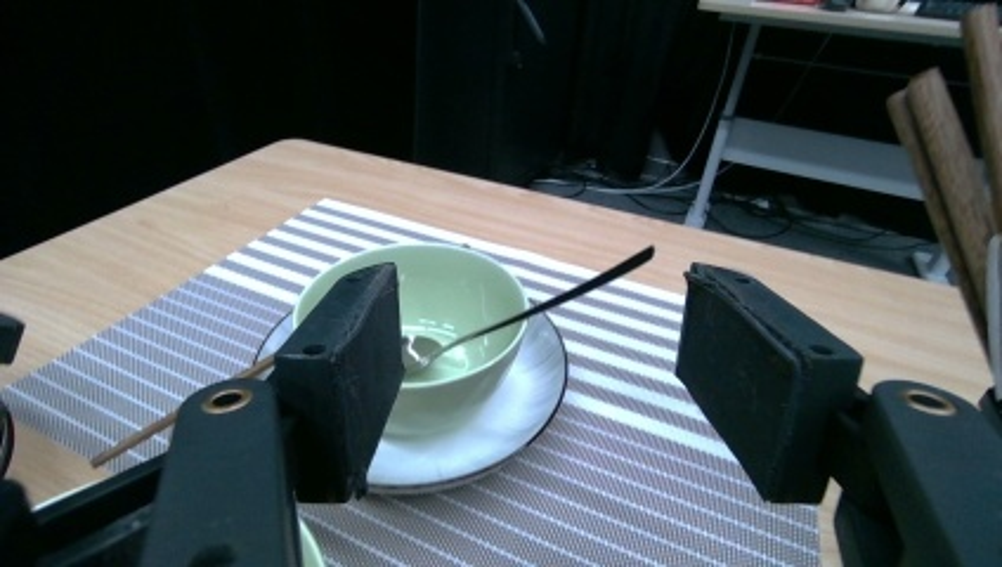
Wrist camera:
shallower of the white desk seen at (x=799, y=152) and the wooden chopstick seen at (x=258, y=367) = wooden chopstick
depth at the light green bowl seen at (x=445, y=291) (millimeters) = 323
